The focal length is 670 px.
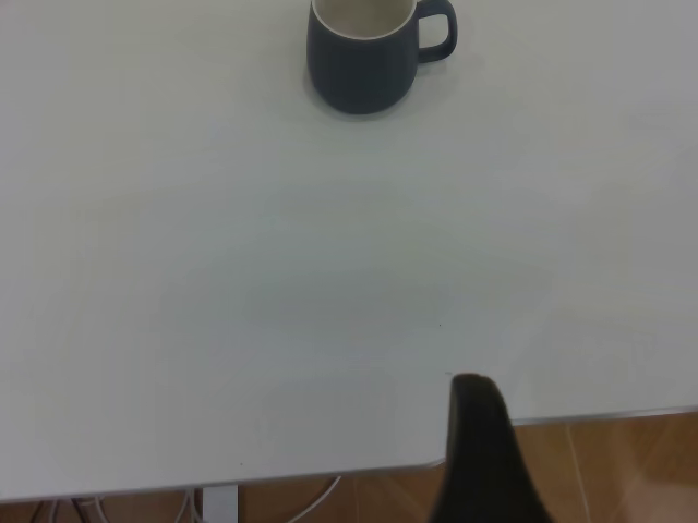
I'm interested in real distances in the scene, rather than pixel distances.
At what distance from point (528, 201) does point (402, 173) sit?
10.4 cm

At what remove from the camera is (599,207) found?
54.2 cm

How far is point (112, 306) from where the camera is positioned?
19.63 inches

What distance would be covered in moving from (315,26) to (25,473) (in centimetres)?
37.3

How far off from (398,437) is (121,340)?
8.29 inches

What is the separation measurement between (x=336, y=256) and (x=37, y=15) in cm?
37.7

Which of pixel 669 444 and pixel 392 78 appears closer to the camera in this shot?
pixel 392 78

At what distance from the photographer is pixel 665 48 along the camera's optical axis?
618 mm

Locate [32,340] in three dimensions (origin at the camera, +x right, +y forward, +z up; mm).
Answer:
(-233, 486, -51)

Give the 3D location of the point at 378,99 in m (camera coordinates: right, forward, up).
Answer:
(0.019, 0.553, 0.141)

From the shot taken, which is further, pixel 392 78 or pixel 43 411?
pixel 392 78

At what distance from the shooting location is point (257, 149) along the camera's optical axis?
56.4 cm

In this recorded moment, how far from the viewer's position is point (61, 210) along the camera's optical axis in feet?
1.75

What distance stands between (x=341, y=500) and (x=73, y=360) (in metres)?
0.92

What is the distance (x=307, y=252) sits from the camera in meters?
0.52

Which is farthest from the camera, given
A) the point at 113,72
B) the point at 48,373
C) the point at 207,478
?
the point at 113,72

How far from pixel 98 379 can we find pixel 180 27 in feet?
1.11

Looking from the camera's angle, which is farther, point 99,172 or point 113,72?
point 113,72

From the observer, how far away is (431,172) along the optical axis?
1.825 feet

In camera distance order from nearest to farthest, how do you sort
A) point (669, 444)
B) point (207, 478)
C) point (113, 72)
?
point (207, 478)
point (113, 72)
point (669, 444)

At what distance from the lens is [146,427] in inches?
18.01

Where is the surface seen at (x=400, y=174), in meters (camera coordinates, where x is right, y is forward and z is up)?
(0.037, 0.555, 0.079)

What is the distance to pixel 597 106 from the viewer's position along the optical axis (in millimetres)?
589
